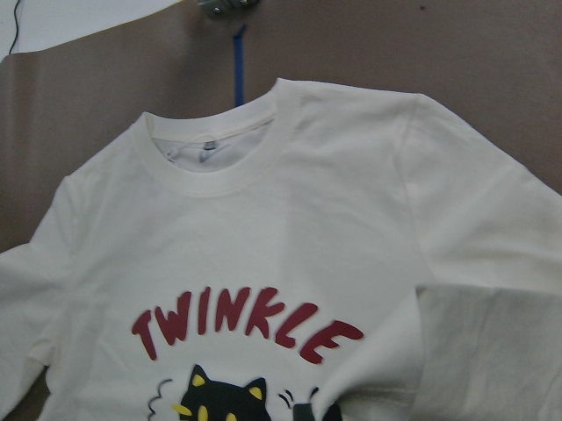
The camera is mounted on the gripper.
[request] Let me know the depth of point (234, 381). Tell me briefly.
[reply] Roughly 37.2 cm.
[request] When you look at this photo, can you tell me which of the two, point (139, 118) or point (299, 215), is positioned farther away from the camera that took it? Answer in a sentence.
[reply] Point (139, 118) is further away.
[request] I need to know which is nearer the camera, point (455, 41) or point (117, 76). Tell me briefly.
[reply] Going with point (455, 41).
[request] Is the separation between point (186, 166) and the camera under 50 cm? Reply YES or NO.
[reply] YES
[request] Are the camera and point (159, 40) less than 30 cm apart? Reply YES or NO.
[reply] NO
